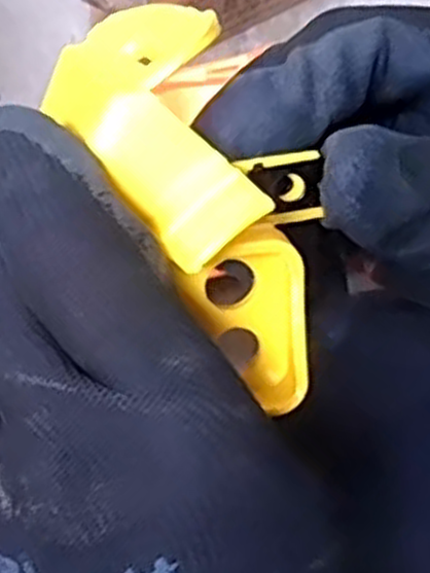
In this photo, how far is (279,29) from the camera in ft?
3.146

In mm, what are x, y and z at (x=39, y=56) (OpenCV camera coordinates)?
(-204, -268, 916)

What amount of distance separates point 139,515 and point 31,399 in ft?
0.091

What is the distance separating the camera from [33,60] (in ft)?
2.999

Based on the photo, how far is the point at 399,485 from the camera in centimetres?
29.0

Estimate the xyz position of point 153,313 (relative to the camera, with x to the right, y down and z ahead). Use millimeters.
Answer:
(-11, 4, 149)

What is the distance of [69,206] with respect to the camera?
149 mm

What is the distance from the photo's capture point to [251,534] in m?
0.148

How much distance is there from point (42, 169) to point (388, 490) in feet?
0.610

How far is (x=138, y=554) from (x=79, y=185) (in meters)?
0.066

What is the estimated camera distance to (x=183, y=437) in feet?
0.473

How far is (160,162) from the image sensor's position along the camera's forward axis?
0.163 meters

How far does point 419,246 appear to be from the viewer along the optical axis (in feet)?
0.596

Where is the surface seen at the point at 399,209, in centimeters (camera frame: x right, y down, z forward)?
(3.7, -1.6, 16.6)

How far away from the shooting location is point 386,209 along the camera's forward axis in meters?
0.166
